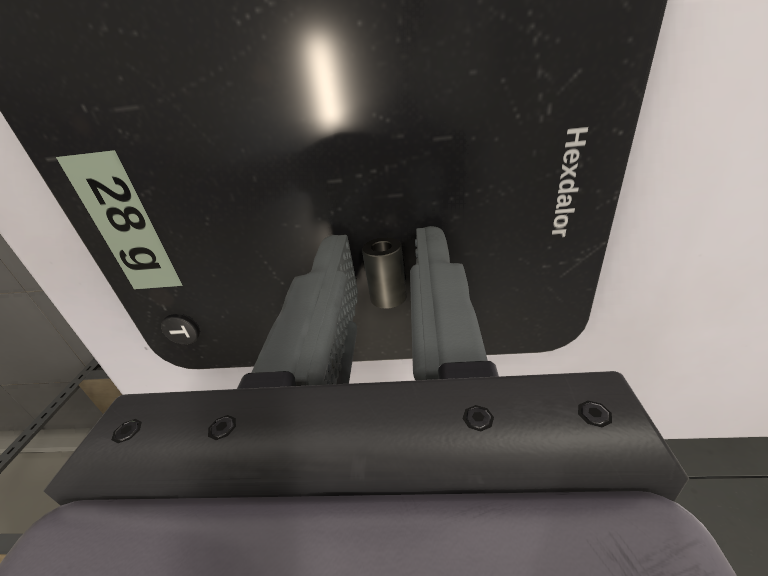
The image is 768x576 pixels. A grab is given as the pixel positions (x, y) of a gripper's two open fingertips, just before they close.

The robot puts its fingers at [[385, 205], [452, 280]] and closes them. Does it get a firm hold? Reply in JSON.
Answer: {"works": false, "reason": "slips"}

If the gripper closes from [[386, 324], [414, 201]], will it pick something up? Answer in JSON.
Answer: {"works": true}

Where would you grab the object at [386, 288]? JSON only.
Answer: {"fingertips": [[341, 271], [431, 263]]}

